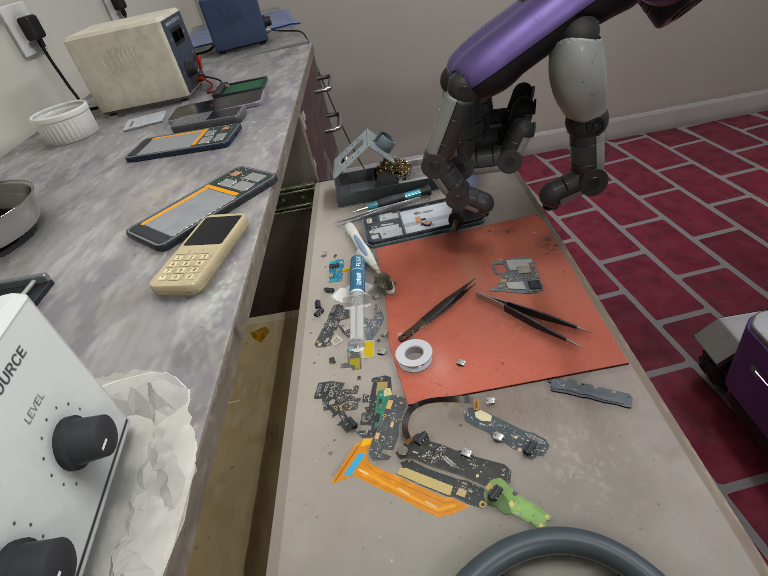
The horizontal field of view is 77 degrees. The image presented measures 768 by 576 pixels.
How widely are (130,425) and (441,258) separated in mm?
392

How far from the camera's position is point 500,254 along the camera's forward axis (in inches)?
22.86

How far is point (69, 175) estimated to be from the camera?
682 millimetres

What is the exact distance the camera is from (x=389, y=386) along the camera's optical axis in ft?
1.495

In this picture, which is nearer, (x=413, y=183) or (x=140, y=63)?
(x=413, y=183)

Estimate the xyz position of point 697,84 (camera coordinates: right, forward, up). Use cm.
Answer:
(138.8, 215.6, 90.1)

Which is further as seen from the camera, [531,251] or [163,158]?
[163,158]

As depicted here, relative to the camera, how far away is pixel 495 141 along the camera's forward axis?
525 millimetres

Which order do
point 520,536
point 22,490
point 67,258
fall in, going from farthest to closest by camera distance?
point 67,258 → point 520,536 → point 22,490

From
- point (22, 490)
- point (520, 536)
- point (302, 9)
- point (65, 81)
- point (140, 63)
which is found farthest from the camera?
point (302, 9)

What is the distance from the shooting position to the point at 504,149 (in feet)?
1.653

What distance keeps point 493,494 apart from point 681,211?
1768mm

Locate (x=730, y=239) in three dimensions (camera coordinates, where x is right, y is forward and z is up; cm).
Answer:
(113.2, 159.0, 15.8)

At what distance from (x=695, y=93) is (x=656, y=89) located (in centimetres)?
18.7

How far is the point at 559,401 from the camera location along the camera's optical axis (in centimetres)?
41.2

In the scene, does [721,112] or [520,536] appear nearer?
[520,536]

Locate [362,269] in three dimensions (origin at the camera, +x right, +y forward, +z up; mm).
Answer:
(-26, 585, 22)

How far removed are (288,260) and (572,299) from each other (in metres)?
0.585

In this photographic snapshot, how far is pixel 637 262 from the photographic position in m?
1.582

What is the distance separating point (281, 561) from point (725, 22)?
8.430ft

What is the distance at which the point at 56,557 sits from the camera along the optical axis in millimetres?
185

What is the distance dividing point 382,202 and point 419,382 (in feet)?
1.112

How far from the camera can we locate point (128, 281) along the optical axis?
17.00 inches
